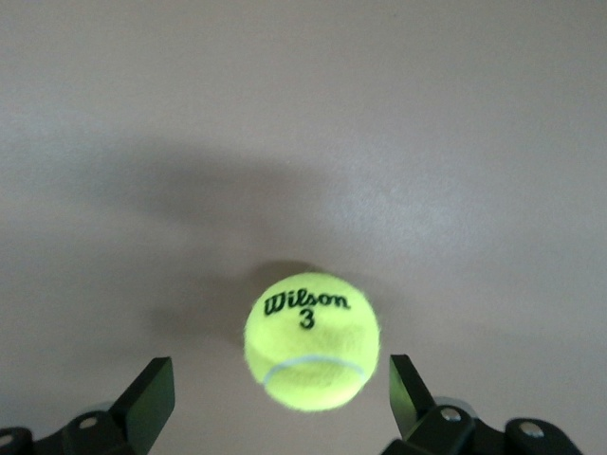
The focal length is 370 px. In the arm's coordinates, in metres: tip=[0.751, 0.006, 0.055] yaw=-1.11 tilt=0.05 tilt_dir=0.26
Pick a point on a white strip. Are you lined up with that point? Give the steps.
White strip: at (315, 357)
Going straight down, the gripper lands at: (281, 362)
Error right in the image ≈ 0.014 m
Error up in the image ≈ 0.004 m
Image right, in the arm's axes = (cos(yaw), sin(yaw)) = (cos(-1.11), sin(-1.11)) = (0.445, -0.896)
Image up, in the arm's axes = (-sin(yaw), cos(yaw)) = (0.896, 0.445)
Move = error right × image right + error up × image up = 0.014 × (0.445, -0.896) + 0.004 × (0.896, 0.445) = (0.010, -0.011) m
Target = tip + move = (0.751, 0.006) + (0.010, -0.011) = (0.761, -0.005) m
Length of the move = √(0.010² + (-0.011)²) = 0.015 m
Lined up (within 0.02 m)? 0.015 < 0.02, so yes
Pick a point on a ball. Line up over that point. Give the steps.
Ball: at (313, 327)
Going straight down, the gripper lands at: (281, 362)
Error right in the image ≈ 0.015 m
Error up in the image ≈ 0.016 m
Image right, in the arm's axes = (cos(yaw), sin(yaw)) = (cos(-1.11), sin(-1.11)) = (0.445, -0.896)
Image up, in the arm's axes = (-sin(yaw), cos(yaw)) = (0.896, 0.445)
Move = error right × image right + error up × image up = 0.015 × (0.445, -0.896) + 0.016 × (0.896, 0.445) = (0.021, -0.006) m
Target = tip + move = (0.751, 0.006) + (0.021, -0.006) = (0.772, 0.000) m
Length of the move = √(0.021² + (-0.006)²) = 0.022 m
Lined up to begin with (within 0.02 m)? 0.022 ≥ 0.02, so no
